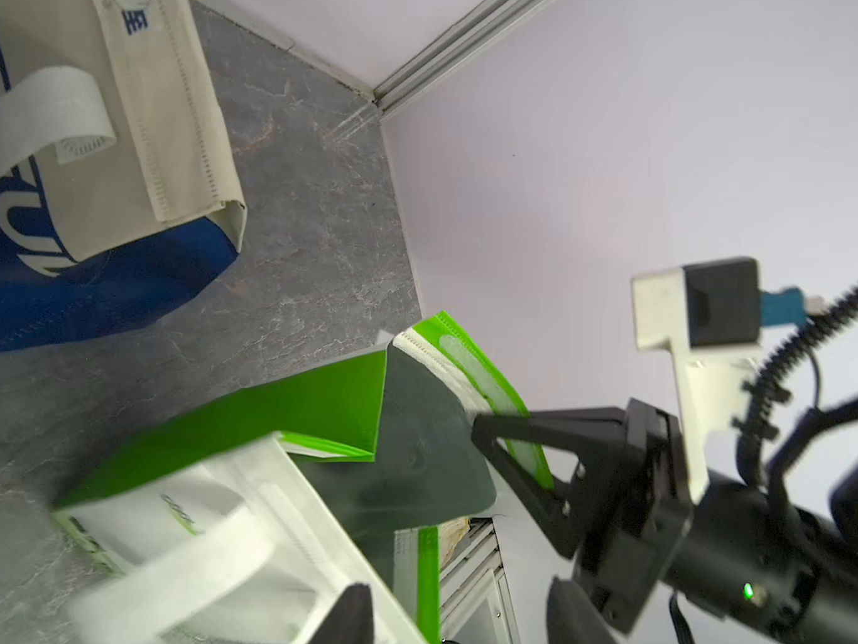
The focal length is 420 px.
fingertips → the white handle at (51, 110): 8.9 in
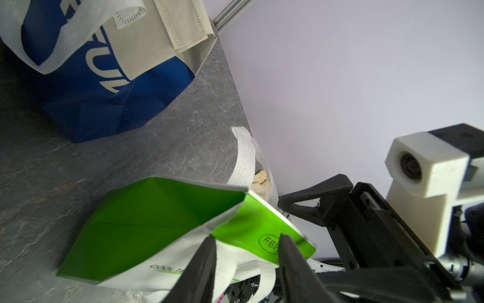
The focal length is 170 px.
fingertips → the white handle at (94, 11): 7.6 in
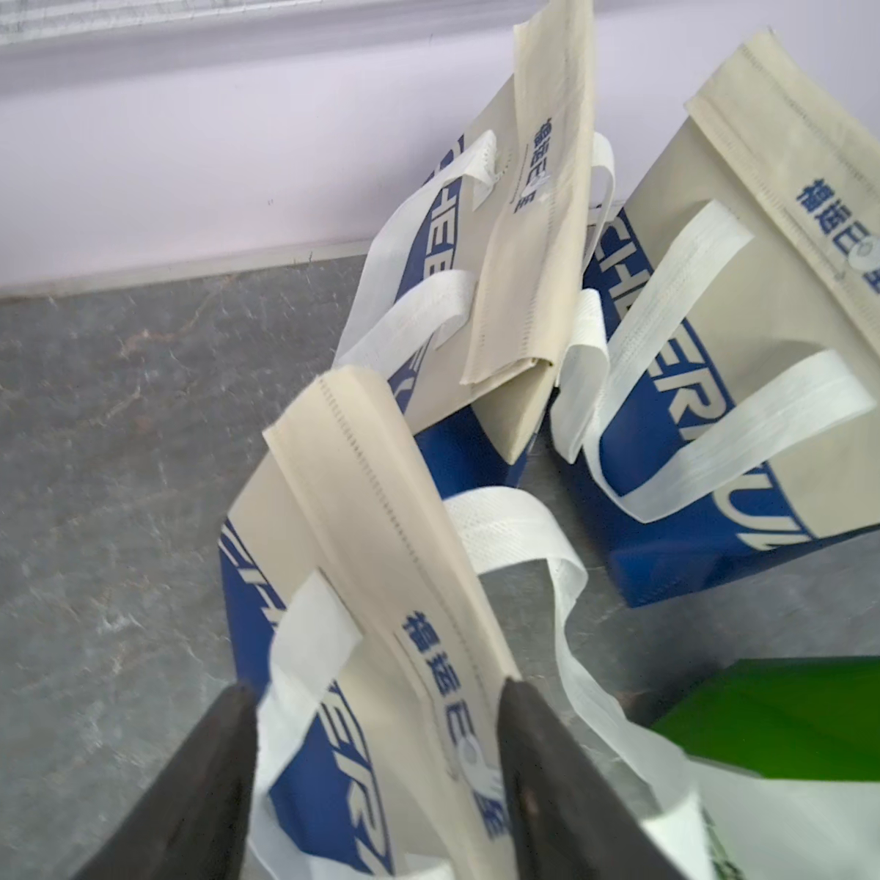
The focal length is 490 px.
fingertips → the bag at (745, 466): 8.2 in
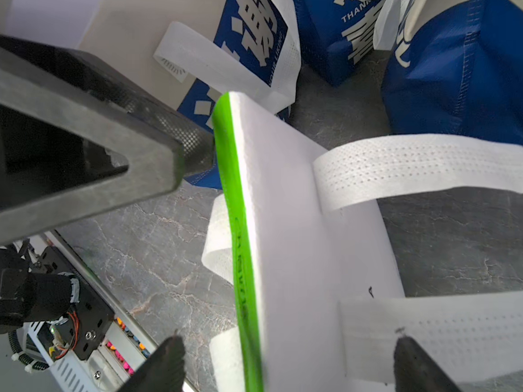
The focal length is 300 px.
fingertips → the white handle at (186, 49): 7.4 in
